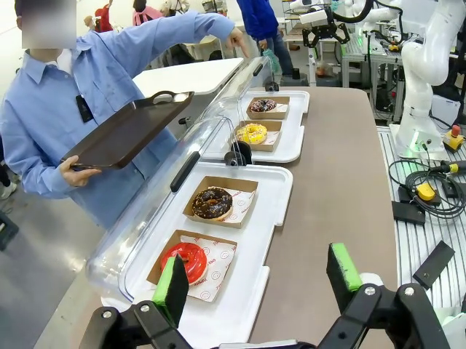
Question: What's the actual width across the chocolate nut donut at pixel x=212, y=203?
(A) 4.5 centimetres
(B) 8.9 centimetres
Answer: B

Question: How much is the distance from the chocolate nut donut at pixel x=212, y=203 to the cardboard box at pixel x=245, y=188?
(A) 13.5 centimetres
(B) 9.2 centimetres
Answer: B

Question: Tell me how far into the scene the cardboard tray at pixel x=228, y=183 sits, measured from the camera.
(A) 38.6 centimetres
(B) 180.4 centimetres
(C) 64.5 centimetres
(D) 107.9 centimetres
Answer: C

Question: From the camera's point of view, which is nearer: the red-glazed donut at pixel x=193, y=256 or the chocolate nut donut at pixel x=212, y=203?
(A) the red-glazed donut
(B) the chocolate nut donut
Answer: A

